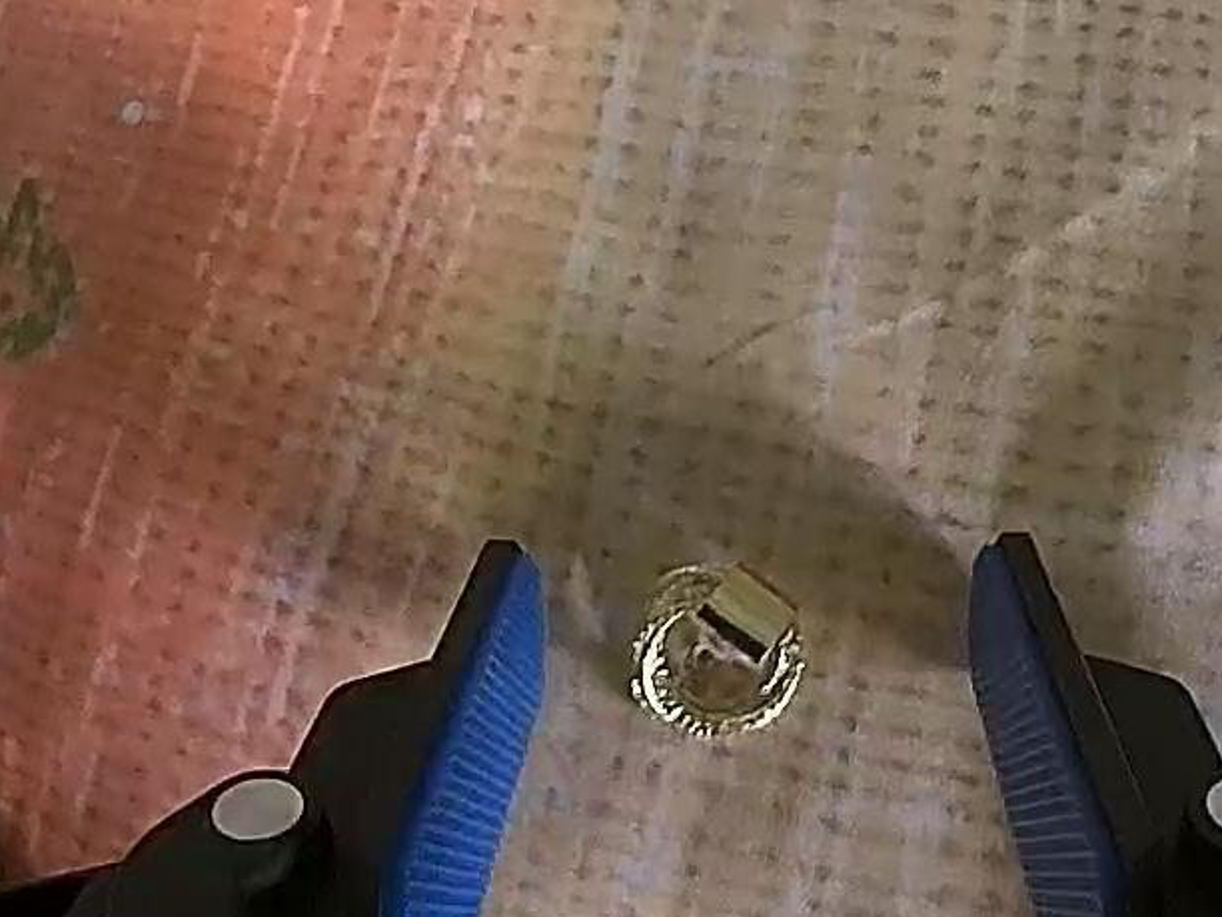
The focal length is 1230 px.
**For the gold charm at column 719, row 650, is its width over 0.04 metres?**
no

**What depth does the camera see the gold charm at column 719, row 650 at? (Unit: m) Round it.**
~0.12 metres

